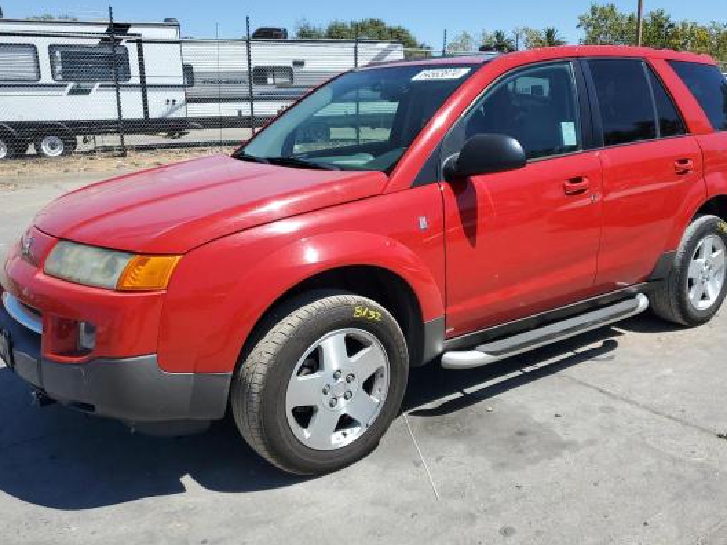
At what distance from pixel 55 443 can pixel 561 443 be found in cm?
237

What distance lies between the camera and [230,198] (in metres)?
2.94

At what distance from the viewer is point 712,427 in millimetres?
3389

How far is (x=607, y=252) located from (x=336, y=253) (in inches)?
72.0

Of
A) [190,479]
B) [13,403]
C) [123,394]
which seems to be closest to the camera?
[123,394]

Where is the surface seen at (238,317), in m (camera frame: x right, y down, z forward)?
(-0.47, 0.17, 2.71)

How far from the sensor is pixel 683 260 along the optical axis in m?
4.39

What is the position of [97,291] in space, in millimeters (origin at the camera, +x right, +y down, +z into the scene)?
(-985, 68, 2682)

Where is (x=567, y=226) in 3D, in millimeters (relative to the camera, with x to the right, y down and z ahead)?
(1065, -240, 3680)

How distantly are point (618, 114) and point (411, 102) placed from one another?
1302 millimetres

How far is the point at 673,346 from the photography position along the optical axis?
14.7 feet

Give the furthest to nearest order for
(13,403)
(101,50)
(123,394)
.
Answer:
(101,50), (13,403), (123,394)

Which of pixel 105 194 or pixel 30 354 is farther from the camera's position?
pixel 105 194

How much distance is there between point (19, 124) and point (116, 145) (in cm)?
267

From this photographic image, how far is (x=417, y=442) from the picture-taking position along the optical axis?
3.35 m

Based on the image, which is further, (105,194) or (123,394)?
(105,194)

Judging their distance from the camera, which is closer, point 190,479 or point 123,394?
point 123,394

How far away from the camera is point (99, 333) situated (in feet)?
8.63

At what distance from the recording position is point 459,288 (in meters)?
3.35

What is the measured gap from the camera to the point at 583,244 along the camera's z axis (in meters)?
3.79

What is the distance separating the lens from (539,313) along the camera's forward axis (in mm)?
3788

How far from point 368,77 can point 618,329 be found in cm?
239

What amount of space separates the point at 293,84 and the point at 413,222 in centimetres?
1691
